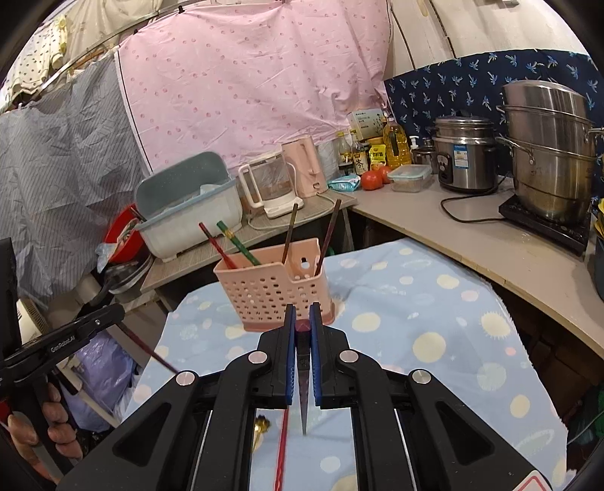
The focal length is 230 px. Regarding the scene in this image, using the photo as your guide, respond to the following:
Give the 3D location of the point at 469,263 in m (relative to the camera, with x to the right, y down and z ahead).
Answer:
(0.341, 0.019, 0.395)

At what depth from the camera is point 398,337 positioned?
337 mm

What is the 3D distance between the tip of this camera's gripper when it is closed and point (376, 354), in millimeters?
253

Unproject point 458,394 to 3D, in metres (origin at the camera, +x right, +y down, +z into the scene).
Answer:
(0.204, 0.185, 0.215)

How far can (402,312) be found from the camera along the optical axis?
38.0 cm

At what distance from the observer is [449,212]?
0.557m

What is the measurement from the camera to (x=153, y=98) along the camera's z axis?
0.687m

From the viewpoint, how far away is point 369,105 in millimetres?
1095

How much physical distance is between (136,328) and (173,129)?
0.849m

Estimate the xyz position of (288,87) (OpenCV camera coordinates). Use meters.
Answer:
(-0.069, -0.780, 0.895)

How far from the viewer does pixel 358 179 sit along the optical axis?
93.7 centimetres

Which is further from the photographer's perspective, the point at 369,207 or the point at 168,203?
the point at 168,203

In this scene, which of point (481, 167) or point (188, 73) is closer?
point (481, 167)

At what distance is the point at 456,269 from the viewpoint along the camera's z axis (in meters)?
0.431

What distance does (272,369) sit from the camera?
72mm

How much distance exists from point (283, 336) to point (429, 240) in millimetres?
514

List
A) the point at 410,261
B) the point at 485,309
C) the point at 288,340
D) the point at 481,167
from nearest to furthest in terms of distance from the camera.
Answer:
the point at 288,340 < the point at 485,309 < the point at 410,261 < the point at 481,167

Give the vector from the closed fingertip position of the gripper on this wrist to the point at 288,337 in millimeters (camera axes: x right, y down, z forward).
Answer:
(-7, -4, -42)

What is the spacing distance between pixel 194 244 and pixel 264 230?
277 mm

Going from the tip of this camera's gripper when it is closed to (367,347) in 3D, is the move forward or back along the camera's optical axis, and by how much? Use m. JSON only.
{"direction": "forward", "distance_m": 0.213}

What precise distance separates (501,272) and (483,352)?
0.570ft

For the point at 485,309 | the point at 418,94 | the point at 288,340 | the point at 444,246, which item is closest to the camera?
the point at 288,340

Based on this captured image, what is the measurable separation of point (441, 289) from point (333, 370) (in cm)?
42.0

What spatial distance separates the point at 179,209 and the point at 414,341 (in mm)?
750

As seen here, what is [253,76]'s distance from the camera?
81.4 cm

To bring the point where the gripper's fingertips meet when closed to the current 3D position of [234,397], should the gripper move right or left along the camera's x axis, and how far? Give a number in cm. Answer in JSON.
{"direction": "left", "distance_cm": 2.0}

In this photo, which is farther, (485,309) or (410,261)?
(410,261)
